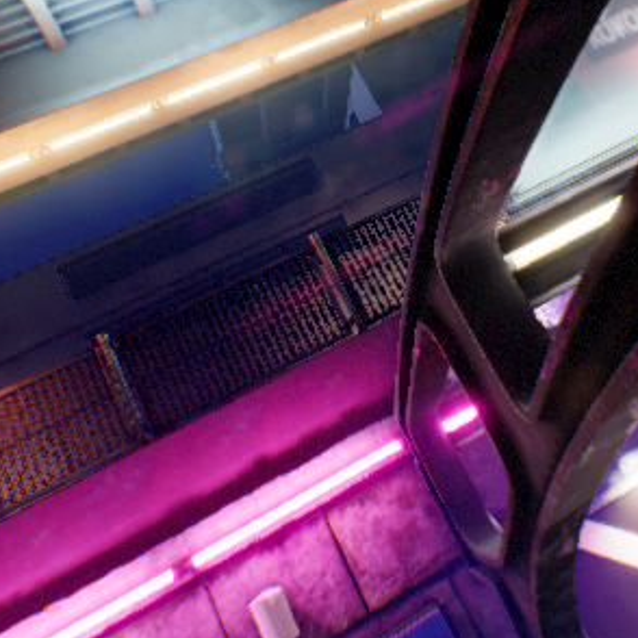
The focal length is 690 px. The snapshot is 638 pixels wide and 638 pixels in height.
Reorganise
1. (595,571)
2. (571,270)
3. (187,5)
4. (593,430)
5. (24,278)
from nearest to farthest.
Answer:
(593,430)
(571,270)
(595,571)
(187,5)
(24,278)

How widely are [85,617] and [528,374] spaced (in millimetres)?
5243

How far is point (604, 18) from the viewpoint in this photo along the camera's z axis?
3130 centimetres

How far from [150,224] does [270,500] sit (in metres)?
23.8

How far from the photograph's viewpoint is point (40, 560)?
7.04 m

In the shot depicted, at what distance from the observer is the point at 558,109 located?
30352 millimetres

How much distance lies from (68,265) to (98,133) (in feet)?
52.0

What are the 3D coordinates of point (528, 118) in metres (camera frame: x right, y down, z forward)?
(0.66, -0.63, 2.06)

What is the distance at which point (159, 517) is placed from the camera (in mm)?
7108

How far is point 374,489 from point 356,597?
3.06 ft

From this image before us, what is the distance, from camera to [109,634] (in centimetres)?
689

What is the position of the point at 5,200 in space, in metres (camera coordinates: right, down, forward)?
(-7.86, -3.14, 18.10)

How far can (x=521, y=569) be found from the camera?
4.77m

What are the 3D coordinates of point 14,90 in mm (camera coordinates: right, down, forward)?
(-5628, -4326, 12903)

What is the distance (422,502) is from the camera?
7094 mm

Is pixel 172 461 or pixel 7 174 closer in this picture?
pixel 172 461

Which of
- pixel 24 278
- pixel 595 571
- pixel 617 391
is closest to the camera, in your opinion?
pixel 617 391

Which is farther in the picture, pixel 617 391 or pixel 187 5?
pixel 187 5

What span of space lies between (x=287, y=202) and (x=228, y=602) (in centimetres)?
2478

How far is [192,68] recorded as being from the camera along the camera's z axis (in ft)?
43.9

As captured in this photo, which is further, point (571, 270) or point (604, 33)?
point (604, 33)

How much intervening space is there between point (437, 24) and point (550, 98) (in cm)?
1928

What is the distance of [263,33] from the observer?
13266 mm
